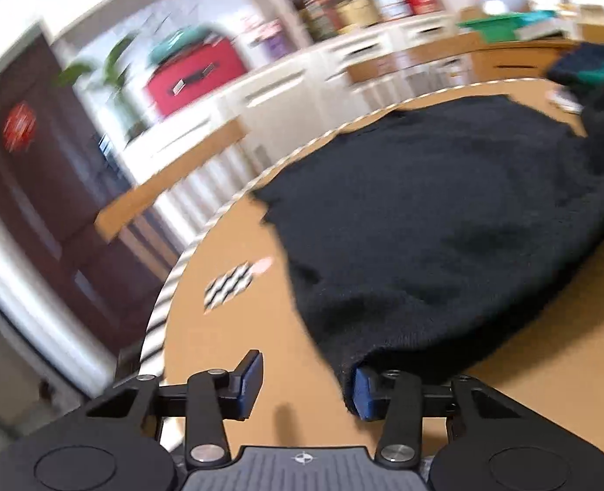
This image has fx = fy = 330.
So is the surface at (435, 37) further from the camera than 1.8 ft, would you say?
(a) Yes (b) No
a
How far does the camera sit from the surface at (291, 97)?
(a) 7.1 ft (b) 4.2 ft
b
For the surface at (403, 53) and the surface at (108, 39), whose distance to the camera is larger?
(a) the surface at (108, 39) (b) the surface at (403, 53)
a
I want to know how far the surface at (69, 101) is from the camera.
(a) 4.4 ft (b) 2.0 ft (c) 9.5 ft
a
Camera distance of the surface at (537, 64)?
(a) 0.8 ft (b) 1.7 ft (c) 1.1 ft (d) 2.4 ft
d
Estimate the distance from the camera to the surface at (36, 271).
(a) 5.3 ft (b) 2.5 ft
a
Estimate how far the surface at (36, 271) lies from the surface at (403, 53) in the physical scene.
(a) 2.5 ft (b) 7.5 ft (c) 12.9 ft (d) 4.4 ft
b
